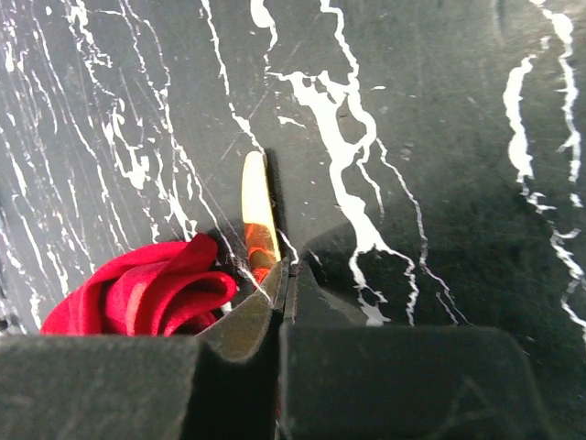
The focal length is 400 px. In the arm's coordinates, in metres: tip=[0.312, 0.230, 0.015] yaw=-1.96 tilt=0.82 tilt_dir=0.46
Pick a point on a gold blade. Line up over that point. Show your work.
Gold blade: pixel (263, 251)
Going straight down, the gripper lands at: (300, 265)
Gap right in the picture ≈ -0.016 m
Gap up in the picture ≈ 0.002 m
Picture right, in the arm's axes = (cos(yaw), sin(yaw)) = (cos(-1.96), sin(-1.96)) = (-0.379, -0.925)
Picture up, in the arm's axes = (-sin(yaw), cos(yaw)) = (0.925, -0.379)
Move = gap right × picture right + gap up × picture up = -0.016 × (-0.379, -0.925) + 0.002 × (0.925, -0.379) = (0.008, 0.014) m
New position = tip + move = (0.312, 0.230) + (0.008, 0.014) = (0.320, 0.244) m
Length of the move = √(0.008² + 0.014²) = 0.016 m
Lined up before moving (within 0.02 m)? 0.016 < 0.02, so yes
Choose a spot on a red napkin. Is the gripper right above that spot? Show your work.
Red napkin: pixel (152, 293)
Going straight down, the gripper lands at: (300, 265)
Gap right in the picture ≈ -0.043 m
Gap up in the picture ≈ -0.010 m
Picture right, in the arm's axes = (cos(yaw), sin(yaw)) = (cos(-1.96), sin(-1.96)) = (-0.379, -0.925)
Picture up, in the arm's axes = (-sin(yaw), cos(yaw)) = (0.925, -0.379)
Move = gap right × picture right + gap up × picture up = -0.043 × (-0.379, -0.925) + (-0.010) × (0.925, -0.379) = (0.007, 0.044) m
New position = tip + move = (0.312, 0.230) + (0.007, 0.044) = (0.319, 0.274) m
Length of the move = √(0.007² + 0.044²) = 0.045 m
Lined up (within 0.02 m)? 0.045 ≥ 0.02, so no
